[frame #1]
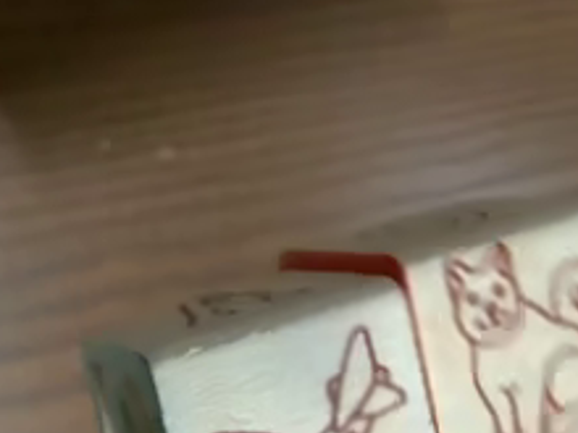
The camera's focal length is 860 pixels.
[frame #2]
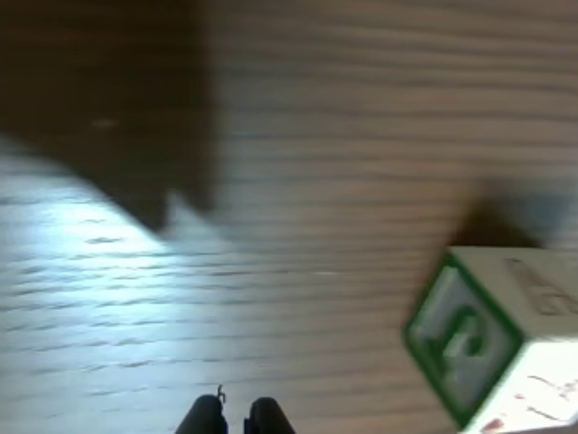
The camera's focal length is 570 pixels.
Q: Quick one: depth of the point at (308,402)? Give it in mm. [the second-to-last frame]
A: around 90 millimetres
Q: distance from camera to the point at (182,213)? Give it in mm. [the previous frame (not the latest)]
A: around 166 millimetres
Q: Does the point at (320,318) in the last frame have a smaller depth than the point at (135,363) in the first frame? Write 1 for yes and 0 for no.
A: 0
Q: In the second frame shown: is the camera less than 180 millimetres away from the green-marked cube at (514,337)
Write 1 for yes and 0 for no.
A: 1
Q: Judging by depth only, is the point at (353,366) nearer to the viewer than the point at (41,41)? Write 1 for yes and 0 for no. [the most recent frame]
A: 0
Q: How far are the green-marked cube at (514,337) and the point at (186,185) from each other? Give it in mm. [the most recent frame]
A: around 69 millimetres
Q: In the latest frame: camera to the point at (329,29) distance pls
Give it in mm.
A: around 92 millimetres
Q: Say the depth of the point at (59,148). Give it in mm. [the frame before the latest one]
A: around 141 millimetres
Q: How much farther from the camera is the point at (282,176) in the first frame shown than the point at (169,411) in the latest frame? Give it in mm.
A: 46 millimetres
